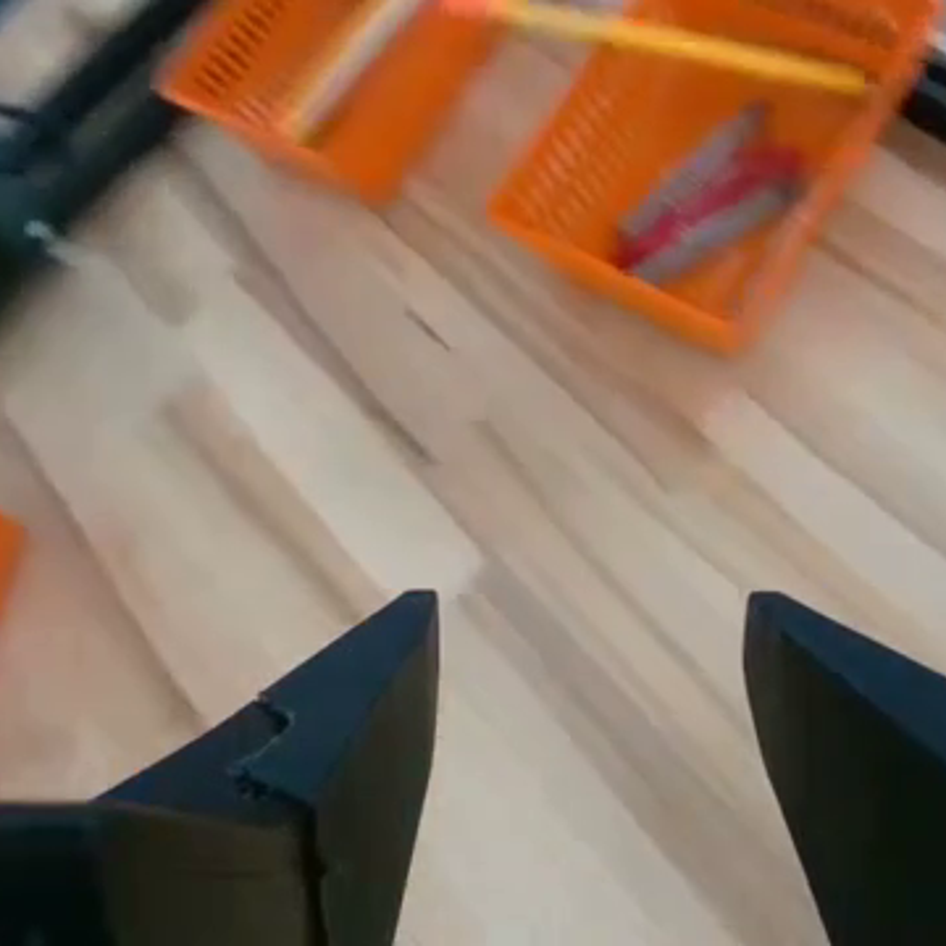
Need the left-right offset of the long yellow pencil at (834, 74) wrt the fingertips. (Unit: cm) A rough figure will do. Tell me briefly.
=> About 12 cm to the right.
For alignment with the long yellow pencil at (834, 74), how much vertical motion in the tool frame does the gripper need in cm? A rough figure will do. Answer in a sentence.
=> Move 9 cm up.
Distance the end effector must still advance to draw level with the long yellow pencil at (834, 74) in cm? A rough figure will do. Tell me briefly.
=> 29 cm from the fingertips.
